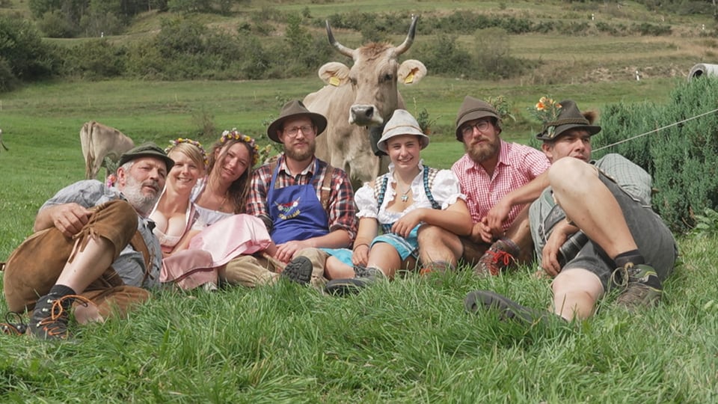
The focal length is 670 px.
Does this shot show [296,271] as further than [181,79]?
No

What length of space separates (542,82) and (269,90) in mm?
21795

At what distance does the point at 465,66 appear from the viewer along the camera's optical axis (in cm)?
6200

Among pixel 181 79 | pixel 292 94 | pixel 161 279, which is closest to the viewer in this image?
pixel 161 279

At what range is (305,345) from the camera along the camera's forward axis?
3289 mm

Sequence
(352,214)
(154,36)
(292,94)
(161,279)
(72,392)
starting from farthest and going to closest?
(154,36), (292,94), (352,214), (161,279), (72,392)

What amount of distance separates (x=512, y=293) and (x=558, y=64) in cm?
6031

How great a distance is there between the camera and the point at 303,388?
2943 mm

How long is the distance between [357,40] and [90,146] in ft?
185

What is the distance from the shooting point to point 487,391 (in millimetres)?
2686

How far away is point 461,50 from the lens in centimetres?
6469

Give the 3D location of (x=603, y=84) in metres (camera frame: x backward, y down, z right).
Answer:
(-48.34, -8.49, 17.72)

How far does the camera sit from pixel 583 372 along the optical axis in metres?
2.89

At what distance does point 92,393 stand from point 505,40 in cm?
6871

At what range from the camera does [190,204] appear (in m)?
5.57

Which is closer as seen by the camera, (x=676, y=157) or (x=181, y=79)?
(x=676, y=157)

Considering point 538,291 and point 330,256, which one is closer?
point 538,291

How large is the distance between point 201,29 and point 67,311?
246ft

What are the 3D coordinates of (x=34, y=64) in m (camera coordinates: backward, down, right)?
(-57.78, -11.90, -28.18)

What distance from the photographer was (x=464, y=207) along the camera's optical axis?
208 inches

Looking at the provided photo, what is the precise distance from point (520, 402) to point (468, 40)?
7506cm

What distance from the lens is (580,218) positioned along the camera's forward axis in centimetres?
404

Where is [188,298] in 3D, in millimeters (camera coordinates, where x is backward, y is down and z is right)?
(-4312, 627, -1101)
